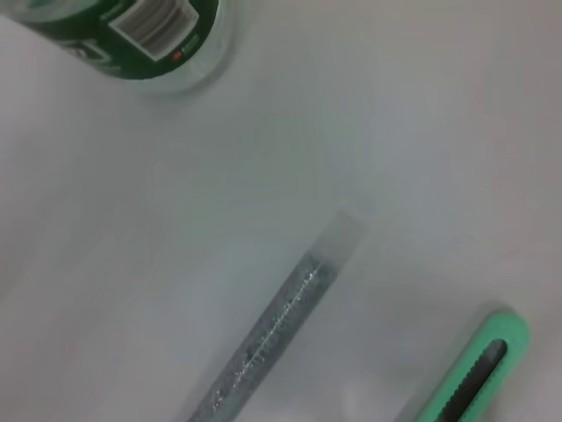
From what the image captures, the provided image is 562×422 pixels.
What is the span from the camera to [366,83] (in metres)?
0.203

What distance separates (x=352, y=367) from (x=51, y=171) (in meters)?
0.145

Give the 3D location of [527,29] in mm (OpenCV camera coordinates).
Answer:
(87, -66, 194)

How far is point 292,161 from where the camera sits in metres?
0.206

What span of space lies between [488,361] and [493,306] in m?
0.019

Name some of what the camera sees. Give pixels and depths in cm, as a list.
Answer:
- grey glue stick [273, 327]: 19.5 cm
- bottle [150, 40]: 16.3 cm

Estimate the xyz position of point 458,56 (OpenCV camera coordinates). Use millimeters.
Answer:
(64, -57, 198)

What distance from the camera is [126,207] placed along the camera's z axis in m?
0.217

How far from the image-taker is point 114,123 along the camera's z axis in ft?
0.721

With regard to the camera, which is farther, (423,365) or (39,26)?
(423,365)

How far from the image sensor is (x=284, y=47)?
0.209 metres

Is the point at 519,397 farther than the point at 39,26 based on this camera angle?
Yes

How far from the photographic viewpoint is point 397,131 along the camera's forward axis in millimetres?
200

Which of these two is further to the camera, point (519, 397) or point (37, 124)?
point (37, 124)

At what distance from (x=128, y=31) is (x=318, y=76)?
0.078 metres

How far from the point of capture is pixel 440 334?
194mm

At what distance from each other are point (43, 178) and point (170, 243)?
0.062m

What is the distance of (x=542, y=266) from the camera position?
0.190 meters
